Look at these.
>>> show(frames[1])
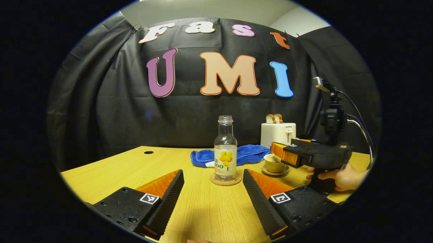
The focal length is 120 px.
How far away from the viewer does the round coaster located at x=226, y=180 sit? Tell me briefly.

About 10.3 inches.

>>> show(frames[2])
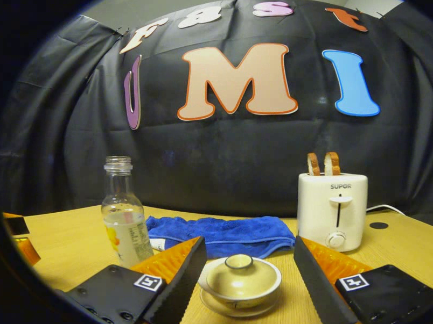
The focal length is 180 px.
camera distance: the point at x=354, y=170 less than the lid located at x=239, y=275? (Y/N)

N

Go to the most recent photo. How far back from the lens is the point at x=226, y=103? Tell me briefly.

I'd estimate 19.9 inches.

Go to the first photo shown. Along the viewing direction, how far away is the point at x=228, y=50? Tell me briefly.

The point at x=228, y=50 sits about 23.9 inches away.

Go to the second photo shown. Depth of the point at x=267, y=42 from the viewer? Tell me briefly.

18.2 inches.

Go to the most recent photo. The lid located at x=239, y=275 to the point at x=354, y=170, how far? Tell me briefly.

Around 18.5 inches.

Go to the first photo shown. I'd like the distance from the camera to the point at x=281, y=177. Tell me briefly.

Looks like 10.0 inches.

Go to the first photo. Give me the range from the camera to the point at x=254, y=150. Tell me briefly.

Roughly 18.5 inches.

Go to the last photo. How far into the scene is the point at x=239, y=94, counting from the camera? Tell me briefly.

19.3 inches, roughly.

